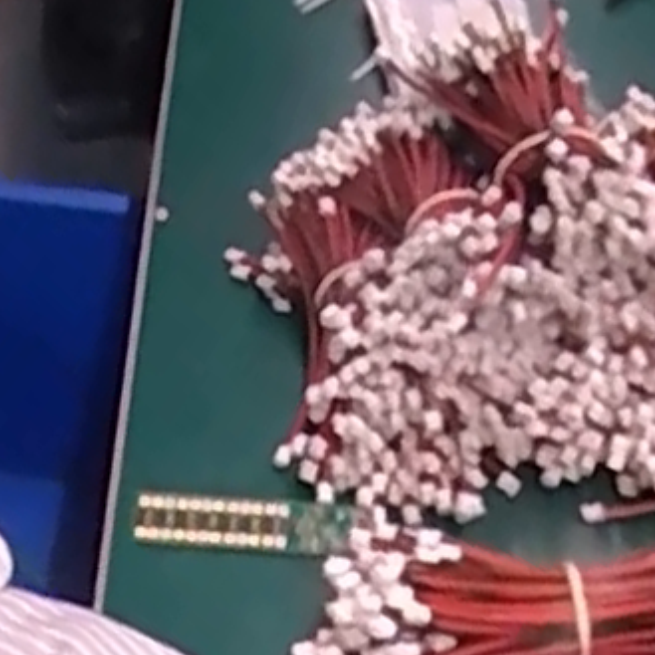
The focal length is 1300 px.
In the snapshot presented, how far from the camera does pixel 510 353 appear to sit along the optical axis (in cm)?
46.5

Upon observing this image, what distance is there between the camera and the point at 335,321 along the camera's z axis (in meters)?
0.458

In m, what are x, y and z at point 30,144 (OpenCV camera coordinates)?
(-0.444, -0.274, 1.944)

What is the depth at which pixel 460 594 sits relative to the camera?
1.312 feet

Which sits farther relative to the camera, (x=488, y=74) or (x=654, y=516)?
(x=488, y=74)

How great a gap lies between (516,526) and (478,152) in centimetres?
15.0

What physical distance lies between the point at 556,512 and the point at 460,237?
10.6 centimetres

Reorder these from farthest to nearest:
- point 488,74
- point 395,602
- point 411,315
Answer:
point 488,74
point 411,315
point 395,602

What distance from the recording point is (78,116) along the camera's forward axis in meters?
1.420

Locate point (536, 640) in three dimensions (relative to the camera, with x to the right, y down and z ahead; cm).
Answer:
(6.4, 9.5, 39.6)

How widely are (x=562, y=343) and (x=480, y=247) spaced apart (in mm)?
54

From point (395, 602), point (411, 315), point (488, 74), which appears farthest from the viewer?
point (488, 74)

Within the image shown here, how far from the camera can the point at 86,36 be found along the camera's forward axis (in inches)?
55.01

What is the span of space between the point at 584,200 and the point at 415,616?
15.1 cm

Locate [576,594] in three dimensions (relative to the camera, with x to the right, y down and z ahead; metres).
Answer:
(0.078, 0.083, 0.405)

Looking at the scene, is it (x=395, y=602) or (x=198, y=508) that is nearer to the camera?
(x=395, y=602)

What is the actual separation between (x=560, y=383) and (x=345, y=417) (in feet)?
0.252

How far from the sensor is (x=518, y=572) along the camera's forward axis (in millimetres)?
411

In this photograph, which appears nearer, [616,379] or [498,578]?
[498,578]

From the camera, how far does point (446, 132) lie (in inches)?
20.74

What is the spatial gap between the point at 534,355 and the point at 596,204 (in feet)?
0.219

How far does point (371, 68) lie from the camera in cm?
65.6

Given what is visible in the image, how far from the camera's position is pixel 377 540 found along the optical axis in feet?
1.411
